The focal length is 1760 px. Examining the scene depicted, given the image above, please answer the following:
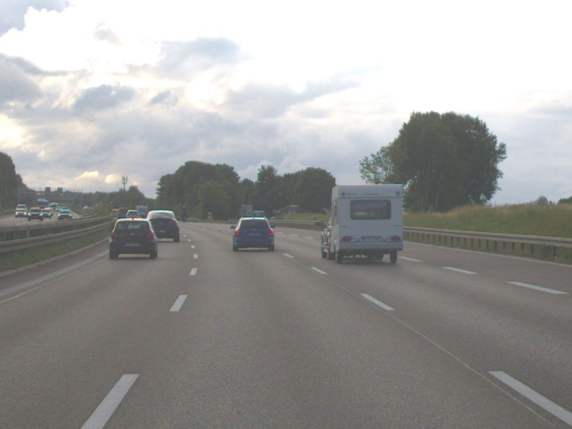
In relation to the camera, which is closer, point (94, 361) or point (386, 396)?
point (386, 396)

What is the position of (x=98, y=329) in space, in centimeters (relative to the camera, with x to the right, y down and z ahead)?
(-255, 156, 2396)

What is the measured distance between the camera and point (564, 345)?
20544mm

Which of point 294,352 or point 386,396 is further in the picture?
point 294,352

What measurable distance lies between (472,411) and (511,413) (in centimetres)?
37

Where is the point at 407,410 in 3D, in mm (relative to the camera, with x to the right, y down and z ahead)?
(967, 1549, 13994)

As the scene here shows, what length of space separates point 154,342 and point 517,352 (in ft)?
15.2

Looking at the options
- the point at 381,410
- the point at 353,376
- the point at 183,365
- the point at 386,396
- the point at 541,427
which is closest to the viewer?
the point at 541,427

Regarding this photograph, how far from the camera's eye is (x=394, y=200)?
178ft

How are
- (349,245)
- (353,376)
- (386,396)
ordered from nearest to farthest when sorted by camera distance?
(386,396)
(353,376)
(349,245)

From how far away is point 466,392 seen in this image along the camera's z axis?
602 inches

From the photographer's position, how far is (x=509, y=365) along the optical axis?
17884 millimetres

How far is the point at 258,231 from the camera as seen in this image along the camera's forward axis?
7220cm

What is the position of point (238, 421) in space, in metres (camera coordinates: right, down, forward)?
(-0.36, 1.54, 13.28)

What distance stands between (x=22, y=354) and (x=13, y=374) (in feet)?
8.42

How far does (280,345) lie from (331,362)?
2266 millimetres

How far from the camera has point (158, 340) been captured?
71.1ft

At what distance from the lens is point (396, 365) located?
710 inches

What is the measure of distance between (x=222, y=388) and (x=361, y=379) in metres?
1.51

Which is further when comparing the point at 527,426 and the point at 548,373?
the point at 548,373

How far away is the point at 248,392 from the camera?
50.2 feet

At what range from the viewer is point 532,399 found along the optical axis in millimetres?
14601

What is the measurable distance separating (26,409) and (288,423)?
2304 mm
